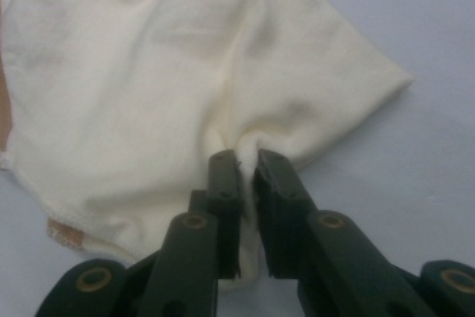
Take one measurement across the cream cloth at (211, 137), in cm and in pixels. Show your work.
Physical size ~ 12.4 cm
Edge pixels: (10, 137), (338, 137)
Size in the image = 338 - 10 = 328 px
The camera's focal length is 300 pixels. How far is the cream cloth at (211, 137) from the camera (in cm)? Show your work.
Depth = focal length * physical size / size in the image = 300 * 12.4 / 328 = 11.3 cm
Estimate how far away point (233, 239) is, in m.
0.076
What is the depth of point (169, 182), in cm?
9.7
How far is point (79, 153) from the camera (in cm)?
10.6
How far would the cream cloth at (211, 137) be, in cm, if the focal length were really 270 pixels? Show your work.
Depth = focal length * physical size / size in the image = 270 * 12.4 / 328 = 10.2 cm
